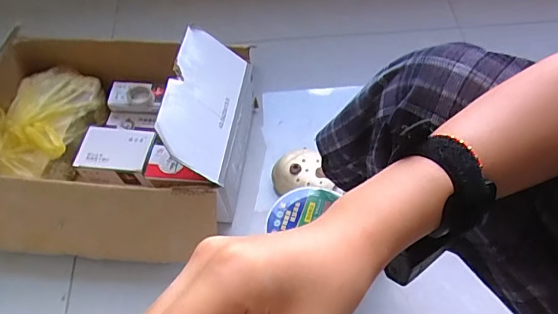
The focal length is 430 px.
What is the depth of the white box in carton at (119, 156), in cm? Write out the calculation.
Edges: (75, 156), (148, 156)
Physical span ≈ 12.9 cm
Apparent span = 148 - 75 = 73 px
Distance from the camera = focal length × physical span / apparent span = 430 × 12.9 / 73 = 76.0 cm
